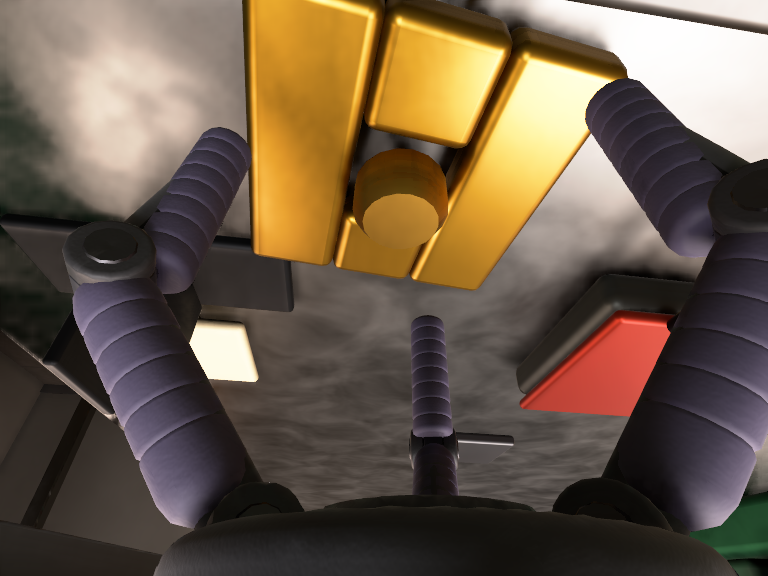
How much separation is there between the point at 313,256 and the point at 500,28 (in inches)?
4.68

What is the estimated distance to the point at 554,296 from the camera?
0.247 m

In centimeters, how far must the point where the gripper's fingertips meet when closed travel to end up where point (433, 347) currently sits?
5.5

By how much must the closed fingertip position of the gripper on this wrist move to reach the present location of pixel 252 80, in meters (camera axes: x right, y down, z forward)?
(-0.052, -0.042, 0.000)

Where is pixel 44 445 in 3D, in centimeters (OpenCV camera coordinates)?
(-184.2, 85.5, 218.9)

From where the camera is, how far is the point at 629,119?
0.277 feet

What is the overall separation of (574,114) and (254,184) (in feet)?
0.391

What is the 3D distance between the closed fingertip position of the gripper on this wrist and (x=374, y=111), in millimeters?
39

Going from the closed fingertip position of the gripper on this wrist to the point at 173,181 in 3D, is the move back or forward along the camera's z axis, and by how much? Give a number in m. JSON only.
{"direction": "back", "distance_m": 0.038}

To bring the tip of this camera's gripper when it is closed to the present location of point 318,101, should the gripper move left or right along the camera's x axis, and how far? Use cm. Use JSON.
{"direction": "left", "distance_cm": 3.2}

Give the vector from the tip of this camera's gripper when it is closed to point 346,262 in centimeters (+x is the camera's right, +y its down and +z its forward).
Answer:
(-2.9, 1.1, 7.0)

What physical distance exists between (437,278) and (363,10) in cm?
12.3

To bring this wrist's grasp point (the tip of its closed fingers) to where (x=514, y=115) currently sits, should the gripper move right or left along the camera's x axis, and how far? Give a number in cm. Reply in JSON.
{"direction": "right", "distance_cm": 3.3}

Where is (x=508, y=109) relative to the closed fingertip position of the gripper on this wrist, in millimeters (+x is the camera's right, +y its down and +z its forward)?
(31, -35, 6)

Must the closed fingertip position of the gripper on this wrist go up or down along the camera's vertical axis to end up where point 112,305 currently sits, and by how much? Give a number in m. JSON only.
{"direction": "down", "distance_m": 0.026}

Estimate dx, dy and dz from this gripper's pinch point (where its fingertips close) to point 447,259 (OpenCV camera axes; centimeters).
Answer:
(2.0, 1.0, 6.7)

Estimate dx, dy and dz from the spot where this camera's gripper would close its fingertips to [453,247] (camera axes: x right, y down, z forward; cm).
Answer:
(2.2, 0.5, 6.0)

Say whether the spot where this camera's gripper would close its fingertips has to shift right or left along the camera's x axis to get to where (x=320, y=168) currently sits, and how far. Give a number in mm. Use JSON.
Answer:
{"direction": "left", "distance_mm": 35}

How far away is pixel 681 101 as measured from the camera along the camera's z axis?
148 mm

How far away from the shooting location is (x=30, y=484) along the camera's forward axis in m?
2.077
